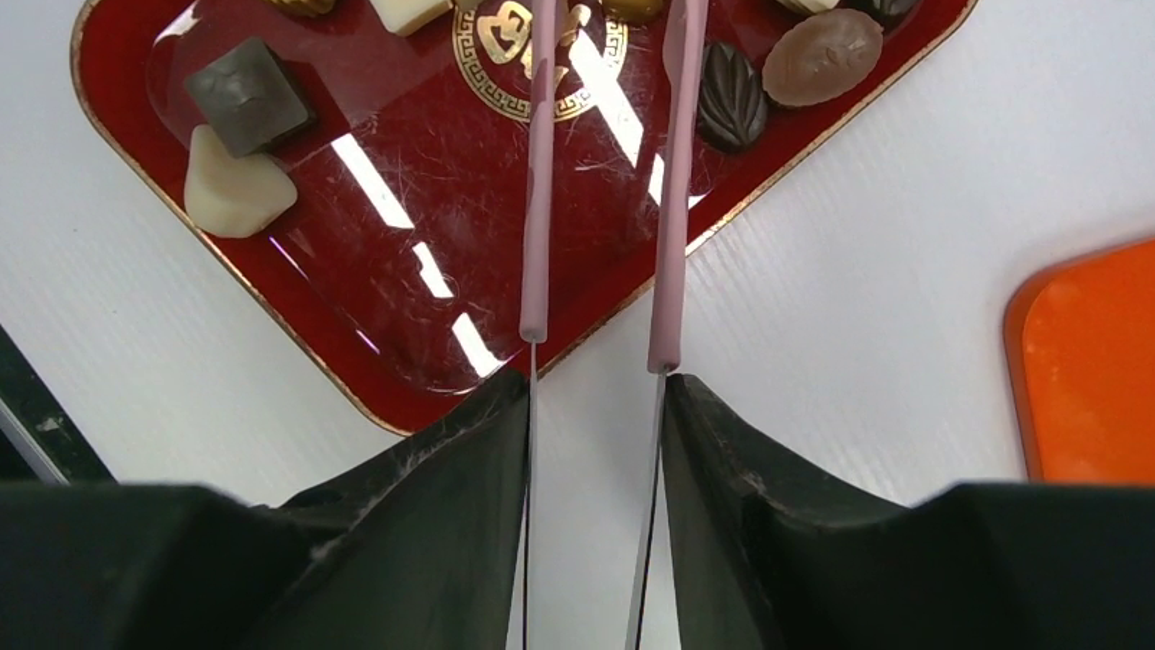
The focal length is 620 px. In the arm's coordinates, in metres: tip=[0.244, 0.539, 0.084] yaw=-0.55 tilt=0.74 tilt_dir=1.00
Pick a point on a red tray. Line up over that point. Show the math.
Red tray: at (383, 268)
Spot straight below the gripper: (594, 336)
Error right in the picture ≈ -0.071 m
Error up in the picture ≈ 0.020 m
Picture right, in the arm's axes = (cos(yaw), sin(yaw)) = (cos(-0.55), sin(-0.55)) = (0.853, -0.523)
Picture up, in the arm's axes = (-sin(yaw), cos(yaw)) = (0.523, 0.853)
Move = error right * picture right + error up * picture up = -0.071 * (0.853, -0.523) + 0.020 * (0.523, 0.853) = (-0.050, 0.054) m
Target = tip + move = (0.244, 0.539) + (-0.050, 0.054) = (0.194, 0.593) m
Distance to move = sqrt((-0.050)^2 + 0.054^2) = 0.074 m
Lined up to begin with (within 0.02 m)? 0.074 >= 0.02, so no
